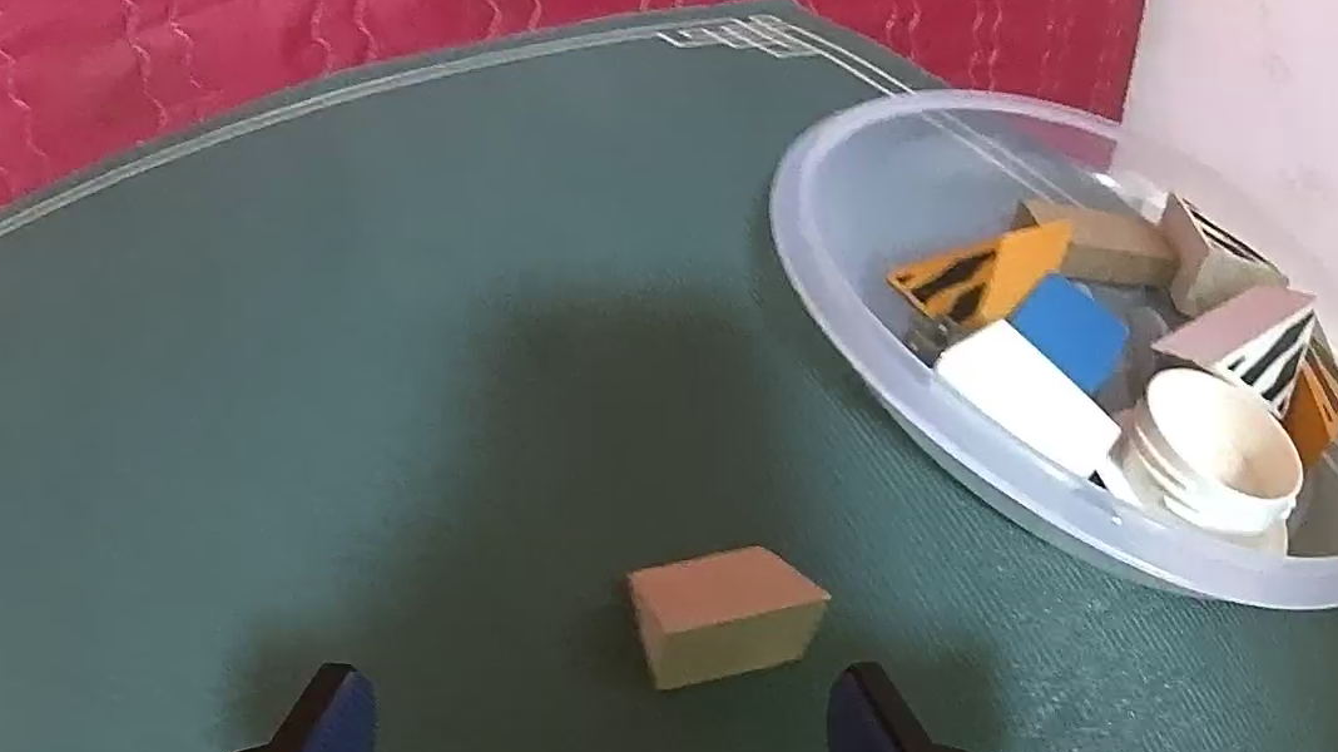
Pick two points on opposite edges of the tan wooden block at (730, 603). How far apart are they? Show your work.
Actual size: about 2.4 cm
Edges: (719, 553), (746, 674)
Size in the image = sqrt((746 - 719)^2 + (674 - 553)^2) = 124 px
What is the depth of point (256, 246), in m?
0.254
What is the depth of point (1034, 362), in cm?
16.5
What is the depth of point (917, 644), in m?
0.145
